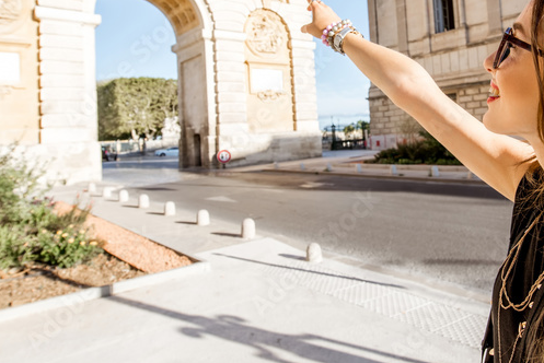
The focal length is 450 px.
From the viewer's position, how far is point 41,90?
621 inches

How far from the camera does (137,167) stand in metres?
24.9

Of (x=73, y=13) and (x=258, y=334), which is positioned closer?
(x=258, y=334)

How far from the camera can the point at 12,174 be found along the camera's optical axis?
24.0 ft

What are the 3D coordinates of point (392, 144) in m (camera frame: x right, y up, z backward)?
(6.20, 1.86, -22.26)

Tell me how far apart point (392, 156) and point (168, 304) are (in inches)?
511

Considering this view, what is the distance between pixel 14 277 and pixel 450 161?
466 inches

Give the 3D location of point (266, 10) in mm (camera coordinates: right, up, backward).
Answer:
(-190, 7888, -20285)

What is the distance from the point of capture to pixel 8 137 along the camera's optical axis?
15.5 m

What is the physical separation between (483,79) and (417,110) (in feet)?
60.1

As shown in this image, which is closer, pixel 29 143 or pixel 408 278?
pixel 408 278

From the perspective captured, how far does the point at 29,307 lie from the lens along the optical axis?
185 inches

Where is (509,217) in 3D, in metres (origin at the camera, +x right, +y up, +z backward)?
(3.91, -0.61, -6.95)

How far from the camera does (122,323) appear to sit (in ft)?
14.1

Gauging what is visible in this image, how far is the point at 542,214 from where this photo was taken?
3.86ft

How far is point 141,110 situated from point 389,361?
148ft

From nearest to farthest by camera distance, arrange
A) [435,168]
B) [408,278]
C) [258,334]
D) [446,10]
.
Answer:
[258,334]
[408,278]
[435,168]
[446,10]

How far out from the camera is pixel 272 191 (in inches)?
479

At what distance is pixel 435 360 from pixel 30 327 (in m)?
3.30

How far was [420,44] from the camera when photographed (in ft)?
67.8

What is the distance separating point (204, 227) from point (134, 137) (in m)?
42.8

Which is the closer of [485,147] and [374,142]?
[485,147]

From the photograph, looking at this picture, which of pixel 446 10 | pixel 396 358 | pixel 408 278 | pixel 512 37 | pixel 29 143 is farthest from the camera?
pixel 446 10
